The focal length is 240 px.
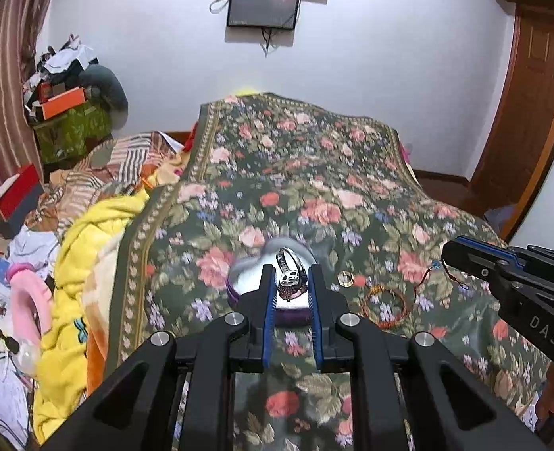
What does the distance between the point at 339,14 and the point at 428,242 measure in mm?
1497

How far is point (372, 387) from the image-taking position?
49 mm

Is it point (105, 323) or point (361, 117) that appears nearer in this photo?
point (105, 323)

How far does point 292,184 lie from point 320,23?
4.458 feet

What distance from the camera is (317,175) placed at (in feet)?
1.641

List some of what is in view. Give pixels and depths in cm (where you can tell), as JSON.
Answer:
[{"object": "red bracelet", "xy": [383, 306]}, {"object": "bed", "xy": [292, 177], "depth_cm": 43.6}, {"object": "silver ring", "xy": [290, 278]}]

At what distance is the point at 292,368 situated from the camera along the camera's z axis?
0.192 metres

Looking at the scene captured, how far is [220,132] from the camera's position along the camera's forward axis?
24.85 inches

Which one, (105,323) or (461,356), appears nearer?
(461,356)

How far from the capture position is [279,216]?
1.122 feet

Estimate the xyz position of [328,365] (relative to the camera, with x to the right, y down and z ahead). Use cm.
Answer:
(1.5, 4.4, 6.6)

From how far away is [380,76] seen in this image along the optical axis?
4.329 ft

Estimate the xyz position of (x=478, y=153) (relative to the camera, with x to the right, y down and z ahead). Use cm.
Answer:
(192.0, -66.0, 167.5)

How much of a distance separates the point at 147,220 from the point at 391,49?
5.657 ft

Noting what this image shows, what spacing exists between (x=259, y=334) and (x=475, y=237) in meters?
0.405

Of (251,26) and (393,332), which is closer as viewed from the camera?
(393,332)

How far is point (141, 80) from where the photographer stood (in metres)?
1.212

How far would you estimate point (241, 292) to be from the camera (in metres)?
0.231
